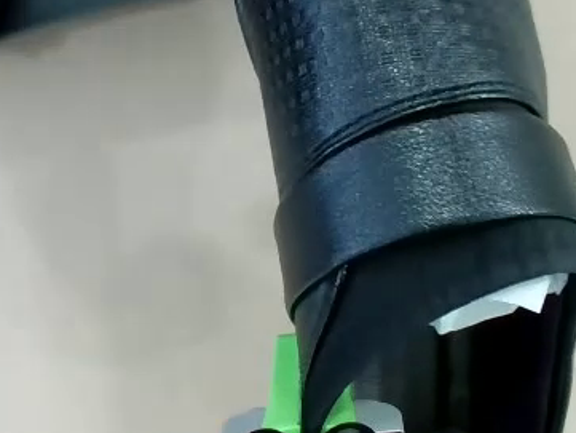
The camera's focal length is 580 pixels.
[request] Depth to the spot at pixel (104, 393), please. [cm] Roughly is fine. Spell it out.
[reply] thirty-seven centimetres
[request] Guess how far the spot at pixel (516, 141) is from the lens. [cm] Roughly is fine. Spell it out.
[reply] eleven centimetres
[request] what is distance between the spot at pixel (98, 325) and the black shoe at pixel (409, 90)
[cm] Roughly is fine. Spell it out.
[reply] thirty centimetres
[request] Estimate depth: the black shoe at pixel (409, 90). [cm] Roughly is fine. Spell it out.
[reply] eleven centimetres
[request] How far is the spot at pixel (570, 112) from me, looking through this camera, in cm? Roughly is fine. Spell it out.
[reply] twenty-nine centimetres
[request] In this image, is the spot at pixel (497, 259) over 7 centimetres away from the camera? (Y/N)
[reply] Y
[request] Could you work out the distance between the spot at pixel (104, 393) and the spot at pixel (516, 141), in cm? Roughly is fine. Spell it out.
[reply] thirty-four centimetres
